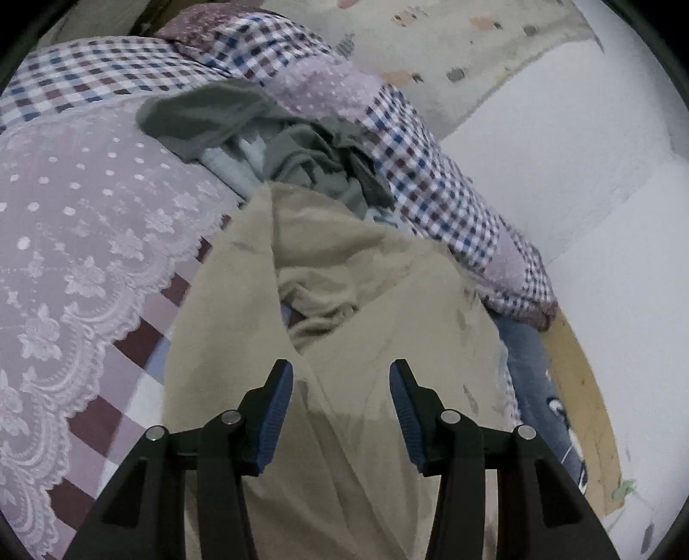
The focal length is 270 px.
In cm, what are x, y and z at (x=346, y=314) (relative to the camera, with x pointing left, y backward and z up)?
(-0.7, -24.7, -1.5)

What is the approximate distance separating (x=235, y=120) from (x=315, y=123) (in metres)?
0.139

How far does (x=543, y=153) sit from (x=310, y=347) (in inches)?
57.23

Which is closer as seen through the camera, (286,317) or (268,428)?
(268,428)

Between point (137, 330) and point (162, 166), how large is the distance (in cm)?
17.4

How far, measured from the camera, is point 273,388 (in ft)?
0.301

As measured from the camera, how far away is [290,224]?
227mm

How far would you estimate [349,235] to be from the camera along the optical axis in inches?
11.12

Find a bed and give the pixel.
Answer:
(86, 241)

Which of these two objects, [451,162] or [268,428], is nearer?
[268,428]

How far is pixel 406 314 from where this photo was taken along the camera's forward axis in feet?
1.026

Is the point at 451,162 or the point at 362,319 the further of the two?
the point at 451,162

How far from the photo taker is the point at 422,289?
34.3cm

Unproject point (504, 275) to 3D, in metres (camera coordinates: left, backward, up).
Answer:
(-0.619, -0.857, 0.087)

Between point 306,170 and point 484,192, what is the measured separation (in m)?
1.154

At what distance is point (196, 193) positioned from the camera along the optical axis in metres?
0.207

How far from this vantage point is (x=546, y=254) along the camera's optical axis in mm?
1241

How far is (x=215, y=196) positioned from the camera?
0.226 metres
